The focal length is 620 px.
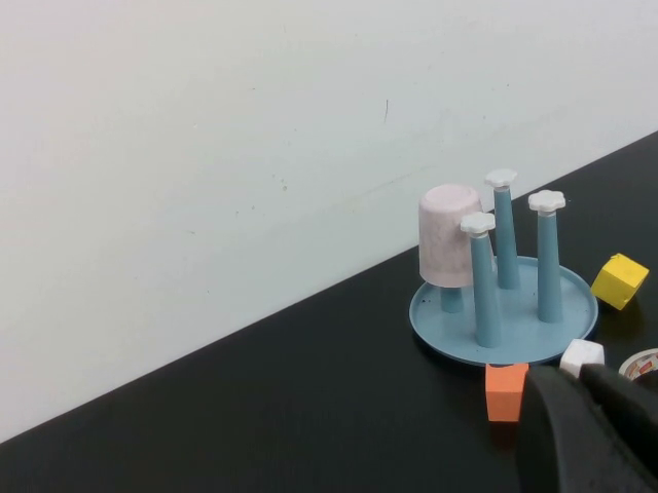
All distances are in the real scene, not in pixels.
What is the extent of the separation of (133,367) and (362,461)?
29.9 cm

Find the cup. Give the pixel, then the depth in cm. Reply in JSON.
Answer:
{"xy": [448, 235], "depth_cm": 62.9}

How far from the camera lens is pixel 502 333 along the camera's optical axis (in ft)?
2.170

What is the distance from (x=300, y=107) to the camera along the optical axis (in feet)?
2.264

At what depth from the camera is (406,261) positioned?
81.6cm

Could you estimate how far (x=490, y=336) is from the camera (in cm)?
64.0

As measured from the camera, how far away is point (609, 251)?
0.771 metres

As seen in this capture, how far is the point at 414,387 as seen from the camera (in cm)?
60.4

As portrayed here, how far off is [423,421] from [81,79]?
43.3cm

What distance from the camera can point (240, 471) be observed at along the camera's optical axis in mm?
549

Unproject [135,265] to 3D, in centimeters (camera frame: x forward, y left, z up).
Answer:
(65.5, 20.5, -1.3)

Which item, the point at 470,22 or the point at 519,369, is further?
the point at 470,22

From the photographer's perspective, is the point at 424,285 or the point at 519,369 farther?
the point at 424,285

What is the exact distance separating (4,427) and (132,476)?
0.568ft

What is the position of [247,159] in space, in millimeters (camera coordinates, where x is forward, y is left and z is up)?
(679, 92, 101)

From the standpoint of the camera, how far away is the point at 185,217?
0.665 m

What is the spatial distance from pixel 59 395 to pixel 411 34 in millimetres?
560
